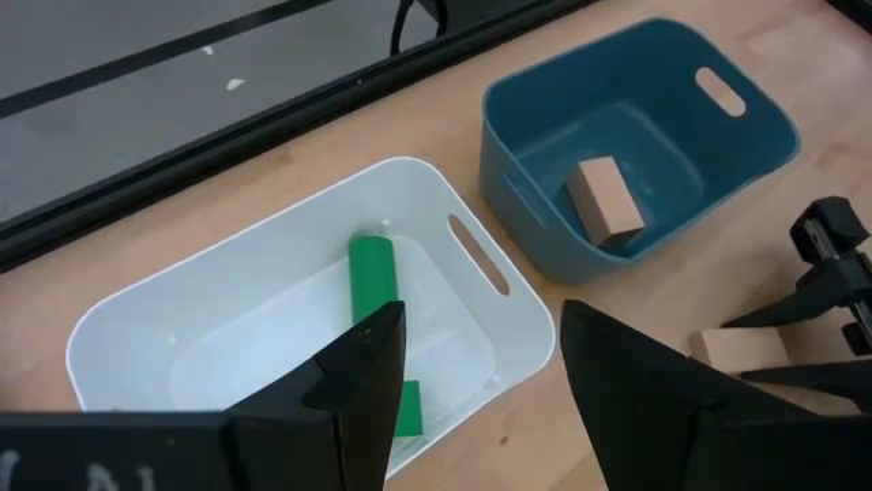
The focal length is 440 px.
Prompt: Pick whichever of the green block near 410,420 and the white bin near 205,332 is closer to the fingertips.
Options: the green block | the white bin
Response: the green block

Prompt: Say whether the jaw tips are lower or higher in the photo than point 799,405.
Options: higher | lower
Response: higher

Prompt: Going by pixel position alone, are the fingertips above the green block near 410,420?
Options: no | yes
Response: yes

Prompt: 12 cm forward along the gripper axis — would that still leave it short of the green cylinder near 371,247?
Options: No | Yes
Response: Yes

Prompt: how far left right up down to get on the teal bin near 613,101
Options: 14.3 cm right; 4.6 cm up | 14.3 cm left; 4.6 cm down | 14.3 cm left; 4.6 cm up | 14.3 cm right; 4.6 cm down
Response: 14.3 cm right; 4.6 cm up

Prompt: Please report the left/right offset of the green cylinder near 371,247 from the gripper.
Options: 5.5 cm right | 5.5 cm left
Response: 5.5 cm left

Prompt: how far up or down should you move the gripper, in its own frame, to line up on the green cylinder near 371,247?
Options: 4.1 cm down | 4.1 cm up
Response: 4.1 cm down

